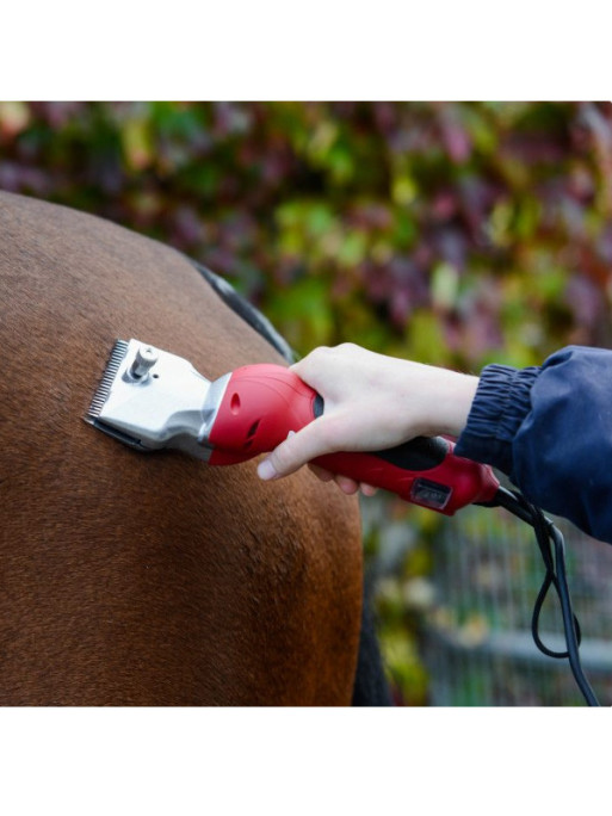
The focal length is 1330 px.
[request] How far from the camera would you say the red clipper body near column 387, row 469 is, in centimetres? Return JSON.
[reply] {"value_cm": 97.1}
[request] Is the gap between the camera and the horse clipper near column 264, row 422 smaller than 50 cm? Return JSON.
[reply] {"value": false}
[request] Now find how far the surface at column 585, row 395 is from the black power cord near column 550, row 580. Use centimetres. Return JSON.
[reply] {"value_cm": 18.6}
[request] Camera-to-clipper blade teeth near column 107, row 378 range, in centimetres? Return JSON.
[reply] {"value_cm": 99.9}
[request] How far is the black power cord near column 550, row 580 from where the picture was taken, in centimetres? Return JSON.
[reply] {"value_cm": 102.6}
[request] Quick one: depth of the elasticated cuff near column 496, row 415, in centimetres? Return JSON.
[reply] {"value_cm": 92.3}
